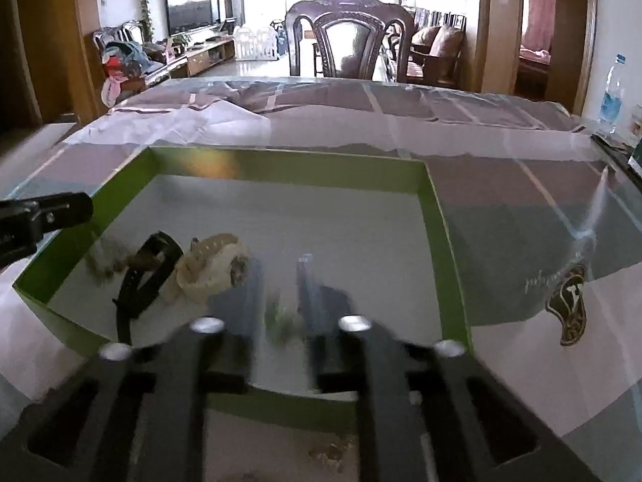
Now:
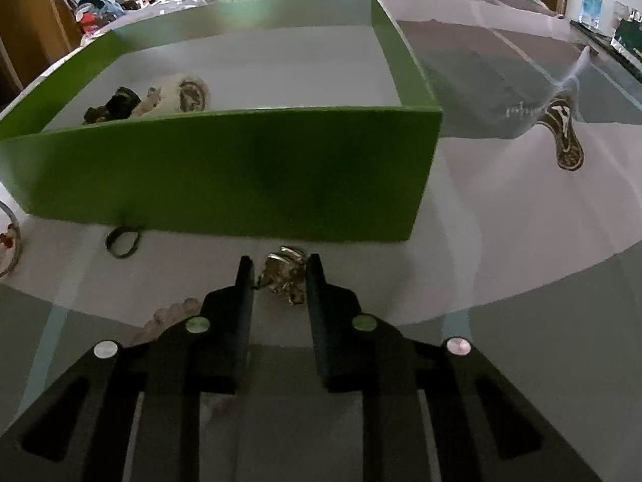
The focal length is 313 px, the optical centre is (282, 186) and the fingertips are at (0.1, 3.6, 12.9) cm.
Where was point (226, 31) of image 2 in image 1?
[273, 179]
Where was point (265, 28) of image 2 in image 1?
[313, 182]
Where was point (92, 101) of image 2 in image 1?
[128, 235]
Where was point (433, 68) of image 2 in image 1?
[463, 236]
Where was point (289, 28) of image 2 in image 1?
[336, 187]
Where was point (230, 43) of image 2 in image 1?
[275, 193]
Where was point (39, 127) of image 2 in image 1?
[67, 271]
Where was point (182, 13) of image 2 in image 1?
[230, 151]
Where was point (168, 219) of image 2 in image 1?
[213, 399]
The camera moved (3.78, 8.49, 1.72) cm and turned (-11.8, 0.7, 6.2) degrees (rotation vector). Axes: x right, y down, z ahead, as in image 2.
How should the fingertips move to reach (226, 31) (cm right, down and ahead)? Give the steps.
Match in image 1: (273, 179)
Lens distortion: too large to triangulate
Depth by eye: about 27.2 cm
Right of the camera: about -5.3 cm
Down from the camera: about -14.9 cm
From the fingertips = (right, down, depth) - fingertips = (-5.3, -14.9, 27.2) - (0.1, 3.6, 12.9) = (-5.4, -18.5, 14.3) cm
Between the fingers? no
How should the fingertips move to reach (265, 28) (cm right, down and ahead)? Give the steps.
Match in image 1: (313, 182)
Lens distortion: too large to triangulate
Depth by eye: about 26.6 cm
Right of the camera: about -1.5 cm
Down from the camera: about -14.8 cm
From the fingertips = (right, down, depth) - fingertips = (-1.5, -14.8, 26.6) - (0.1, 3.6, 12.9) = (-1.6, -18.4, 13.7) cm
Between the fingers? no
